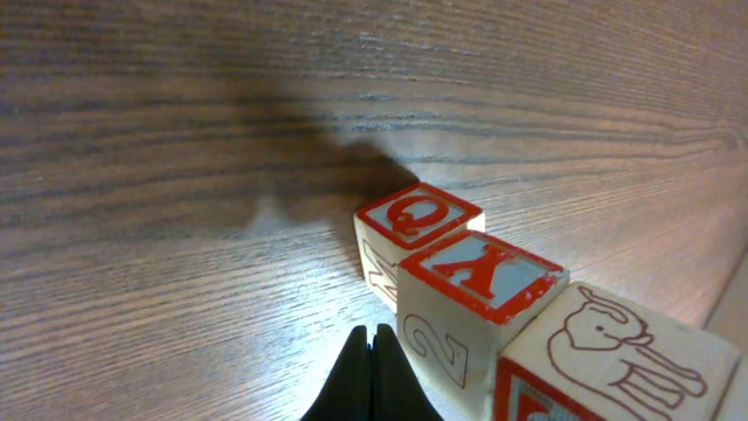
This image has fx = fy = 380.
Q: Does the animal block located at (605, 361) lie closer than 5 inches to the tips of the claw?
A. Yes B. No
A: A
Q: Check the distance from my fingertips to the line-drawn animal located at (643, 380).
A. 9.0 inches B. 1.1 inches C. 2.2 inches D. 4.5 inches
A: C
